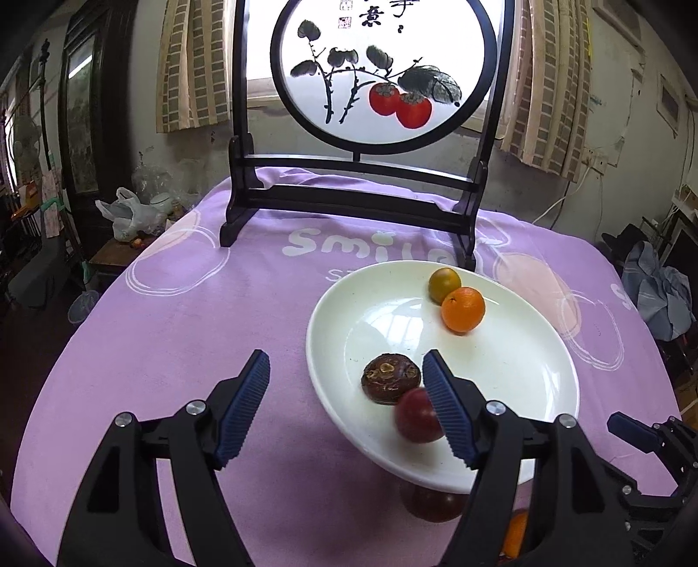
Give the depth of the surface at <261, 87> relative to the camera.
Roughly 78.8 centimeters
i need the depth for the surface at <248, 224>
Roughly 39.5 centimeters
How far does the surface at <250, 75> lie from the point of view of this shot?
Roughly 78.8 centimeters
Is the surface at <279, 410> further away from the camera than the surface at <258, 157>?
No
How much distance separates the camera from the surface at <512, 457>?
Roughly 5.1 centimeters
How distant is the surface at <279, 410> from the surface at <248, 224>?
Roughly 29.9 centimeters
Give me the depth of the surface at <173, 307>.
Roughly 25.0 centimeters
